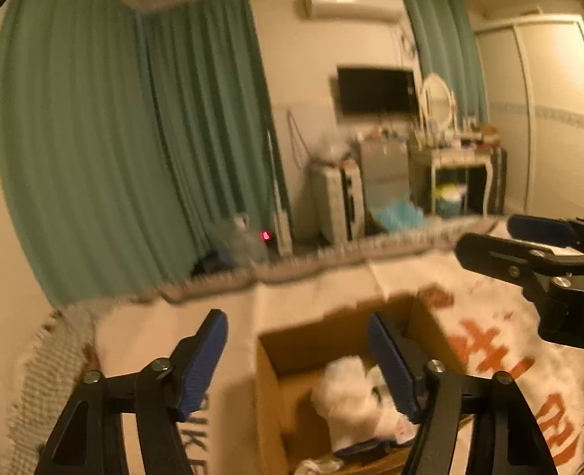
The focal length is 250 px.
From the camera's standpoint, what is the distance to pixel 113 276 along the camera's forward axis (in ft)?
3.17

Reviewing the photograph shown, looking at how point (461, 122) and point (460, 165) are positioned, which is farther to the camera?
point (461, 122)

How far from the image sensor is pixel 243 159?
1999 millimetres

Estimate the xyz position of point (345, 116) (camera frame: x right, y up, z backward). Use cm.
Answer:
(43.4, 98.7, -186.8)

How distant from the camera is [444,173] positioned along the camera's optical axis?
1945 mm

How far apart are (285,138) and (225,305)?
171.7 centimetres

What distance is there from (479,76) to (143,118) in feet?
10.12

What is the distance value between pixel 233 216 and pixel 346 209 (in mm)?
968

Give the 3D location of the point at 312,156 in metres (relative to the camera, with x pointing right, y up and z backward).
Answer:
(0.162, 0.655, -1.986)

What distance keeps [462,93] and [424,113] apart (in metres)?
0.55

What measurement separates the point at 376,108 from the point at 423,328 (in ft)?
6.63

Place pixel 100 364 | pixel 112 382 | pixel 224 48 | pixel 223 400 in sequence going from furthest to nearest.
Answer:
pixel 224 48
pixel 100 364
pixel 223 400
pixel 112 382

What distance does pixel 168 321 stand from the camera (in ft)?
1.53

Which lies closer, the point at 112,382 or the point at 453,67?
the point at 112,382

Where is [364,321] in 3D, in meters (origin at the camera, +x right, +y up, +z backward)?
(0.098, -0.113, -0.319)

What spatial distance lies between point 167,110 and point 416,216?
2011mm

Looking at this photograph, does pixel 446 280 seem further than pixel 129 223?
No

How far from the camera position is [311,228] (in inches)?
87.81

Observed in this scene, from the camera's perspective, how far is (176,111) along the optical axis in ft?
5.68

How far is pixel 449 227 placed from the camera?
0.61m

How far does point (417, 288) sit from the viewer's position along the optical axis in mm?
448

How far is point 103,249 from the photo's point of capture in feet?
3.04

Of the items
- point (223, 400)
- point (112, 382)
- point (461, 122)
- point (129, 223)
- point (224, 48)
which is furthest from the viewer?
point (461, 122)
